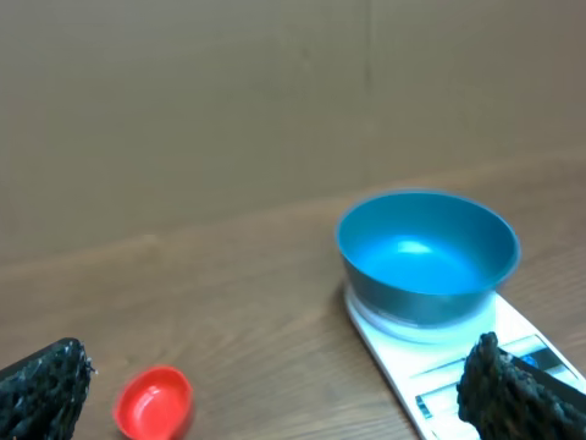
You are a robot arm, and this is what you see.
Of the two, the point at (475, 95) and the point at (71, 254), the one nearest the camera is the point at (71, 254).
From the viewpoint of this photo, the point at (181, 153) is 581 millimeters away.
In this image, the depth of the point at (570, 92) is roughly 731 millimeters.
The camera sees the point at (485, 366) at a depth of 88 millimeters.
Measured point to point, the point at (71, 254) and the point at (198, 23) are 377 millimeters apart.
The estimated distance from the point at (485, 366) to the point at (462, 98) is 674 millimeters.
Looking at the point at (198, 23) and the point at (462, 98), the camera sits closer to the point at (198, 23).
